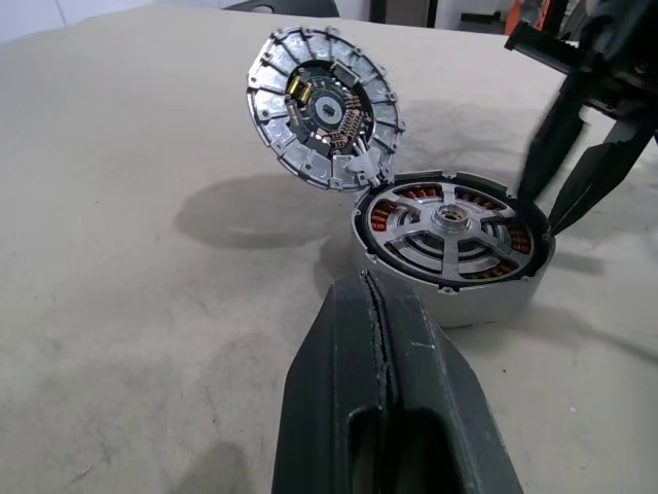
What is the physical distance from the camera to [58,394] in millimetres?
154

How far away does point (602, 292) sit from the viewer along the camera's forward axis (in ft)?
0.610

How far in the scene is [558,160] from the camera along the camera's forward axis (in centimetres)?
19.0

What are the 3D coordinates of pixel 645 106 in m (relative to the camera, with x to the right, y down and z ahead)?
(0.141, -0.063, 0.177)

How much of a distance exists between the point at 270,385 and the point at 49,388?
8.7 cm

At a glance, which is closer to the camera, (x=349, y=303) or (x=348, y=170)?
(x=349, y=303)

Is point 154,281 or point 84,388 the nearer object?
point 84,388

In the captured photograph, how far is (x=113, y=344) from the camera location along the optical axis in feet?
0.558

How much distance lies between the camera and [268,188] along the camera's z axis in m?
0.251

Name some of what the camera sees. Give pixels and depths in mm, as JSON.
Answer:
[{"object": "motor housing", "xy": [484, 294], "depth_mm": 160}, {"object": "spoked rotor", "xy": [450, 227], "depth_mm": 186}, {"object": "lid", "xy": [324, 108], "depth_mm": 201}]

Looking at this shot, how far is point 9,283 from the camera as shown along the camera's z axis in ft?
0.650

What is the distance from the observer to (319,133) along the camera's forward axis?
200 mm

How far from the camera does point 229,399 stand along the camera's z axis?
0.498 ft

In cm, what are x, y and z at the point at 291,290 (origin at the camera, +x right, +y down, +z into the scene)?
(-1.7, 2.0, 19.2)

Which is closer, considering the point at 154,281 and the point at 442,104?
the point at 154,281

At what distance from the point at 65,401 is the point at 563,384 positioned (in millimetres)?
191

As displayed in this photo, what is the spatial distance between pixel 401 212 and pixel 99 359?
0.486 feet

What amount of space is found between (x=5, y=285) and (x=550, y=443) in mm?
248
